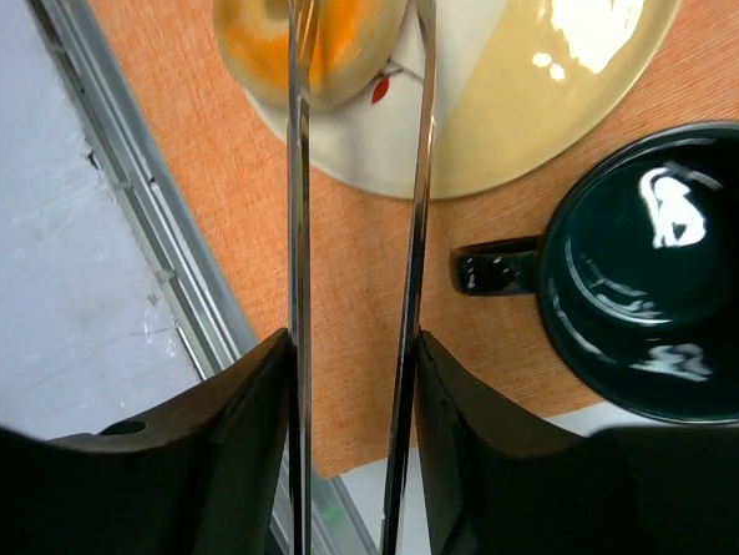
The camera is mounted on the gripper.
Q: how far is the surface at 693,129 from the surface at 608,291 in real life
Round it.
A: 4 inches
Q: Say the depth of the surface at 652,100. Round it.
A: 8 inches
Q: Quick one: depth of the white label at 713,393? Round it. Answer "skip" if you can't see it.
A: skip
